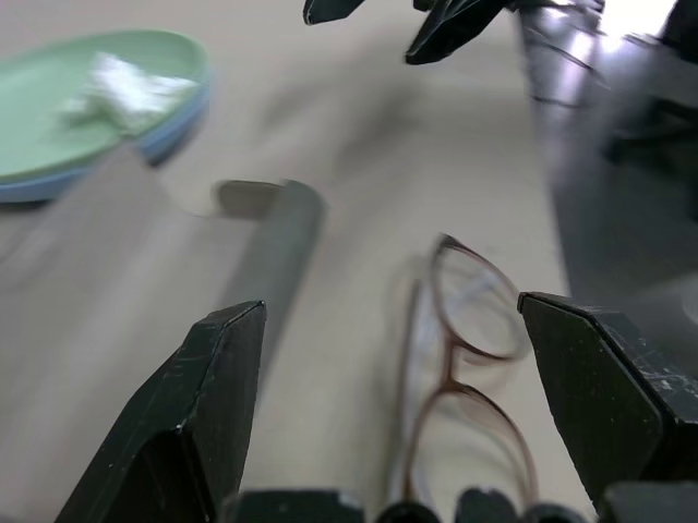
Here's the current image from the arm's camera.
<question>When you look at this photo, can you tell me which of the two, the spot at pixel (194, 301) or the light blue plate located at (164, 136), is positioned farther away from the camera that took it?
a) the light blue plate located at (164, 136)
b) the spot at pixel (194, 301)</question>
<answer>a</answer>
